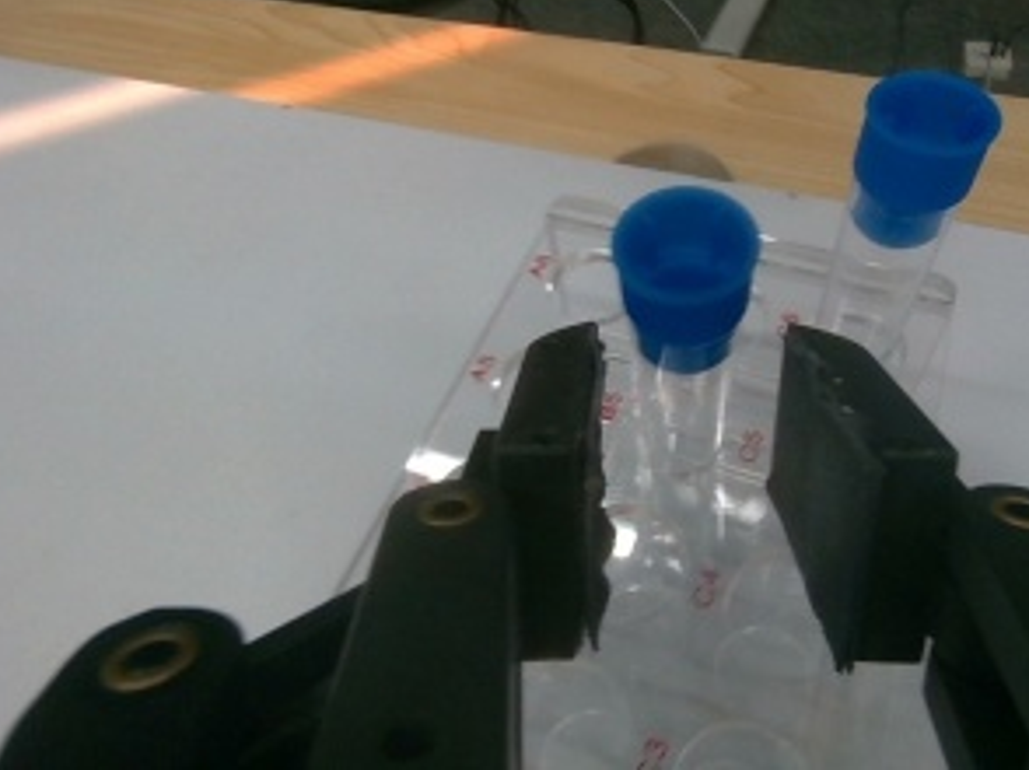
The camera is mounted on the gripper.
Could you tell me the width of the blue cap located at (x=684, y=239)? 12 mm
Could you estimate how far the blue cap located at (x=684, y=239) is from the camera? 72 mm
